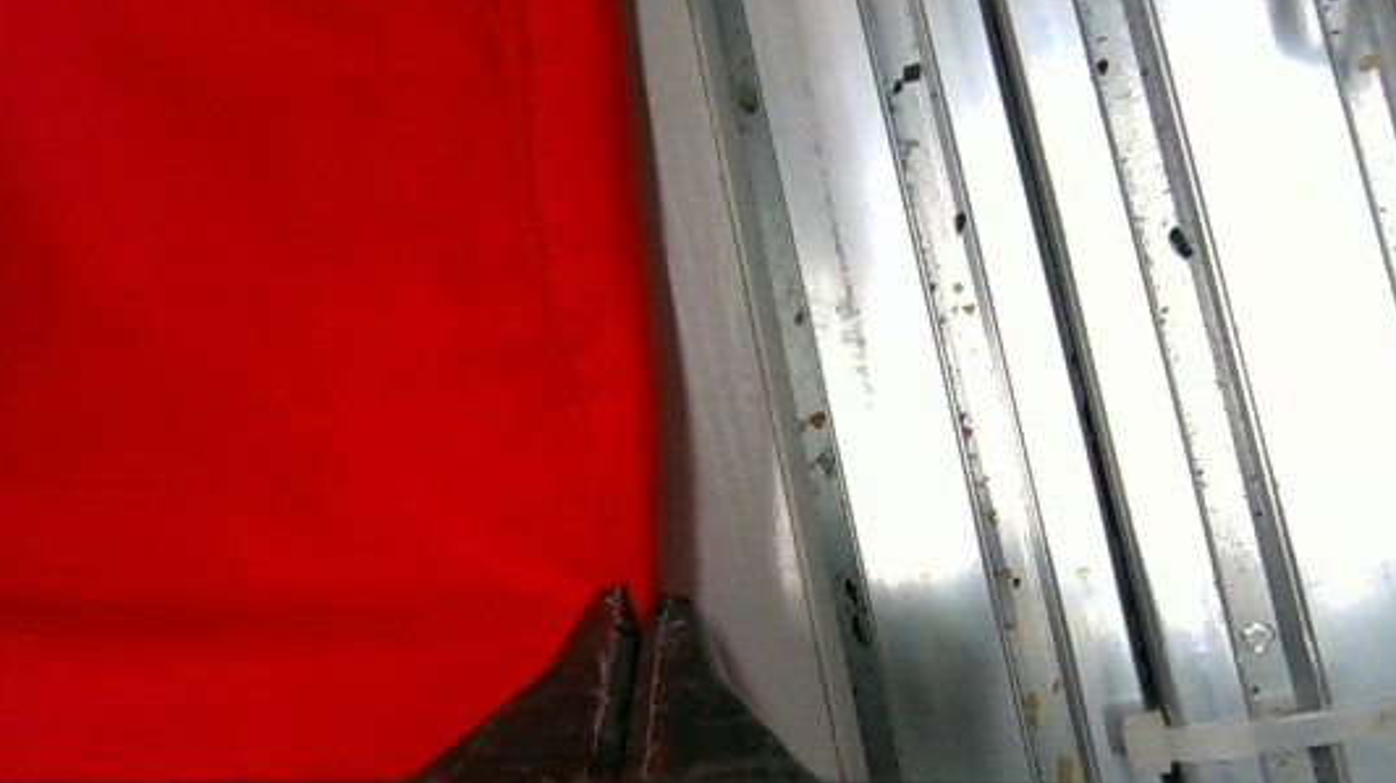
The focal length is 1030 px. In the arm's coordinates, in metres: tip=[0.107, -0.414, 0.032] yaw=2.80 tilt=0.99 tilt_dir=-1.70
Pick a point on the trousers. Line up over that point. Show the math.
Trousers: at (265, 260)
Going straight down, the gripper lands at: (688, 616)
Gap right in the image ≈ -0.077 m
Gap up in the image ≈ 0.063 m
Image right, in the arm's axes = (cos(yaw), sin(yaw)) = (cos(2.80), sin(2.80)) = (-0.942, 0.335)
Image up, in the arm's axes = (-sin(yaw), cos(yaw)) = (-0.335, -0.942)
Move = gap right × image right + gap up × image up = -0.077 × (-0.942, 0.335) + 0.063 × (-0.335, -0.942) = (0.051, -0.085) m
New position = tip + move = (0.107, -0.414) + (0.051, -0.085) = (0.158, -0.499) m
Distance to move = √(0.051² + (-0.085)²) = 0.099 m
Already lined up (within 0.02 m)? 0.099 ≥ 0.02, so no
